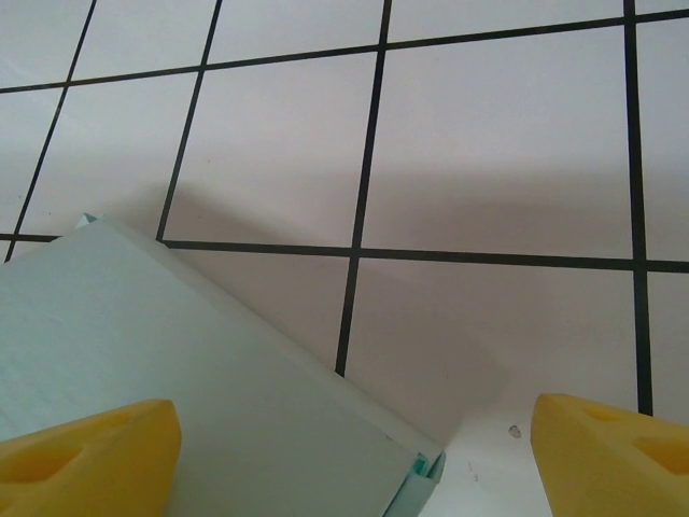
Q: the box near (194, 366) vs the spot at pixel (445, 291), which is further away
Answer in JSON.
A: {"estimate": "spot at pixel (445, 291)"}
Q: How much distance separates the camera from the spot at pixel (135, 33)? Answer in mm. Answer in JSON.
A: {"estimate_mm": 254}
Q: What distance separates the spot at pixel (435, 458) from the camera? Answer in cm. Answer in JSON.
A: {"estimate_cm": 14.0}
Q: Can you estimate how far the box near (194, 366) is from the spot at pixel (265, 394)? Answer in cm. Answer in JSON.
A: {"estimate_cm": 2.4}
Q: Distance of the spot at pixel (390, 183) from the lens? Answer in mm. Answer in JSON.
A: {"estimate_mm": 177}
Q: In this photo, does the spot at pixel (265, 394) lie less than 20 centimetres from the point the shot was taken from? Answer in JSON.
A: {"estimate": true}
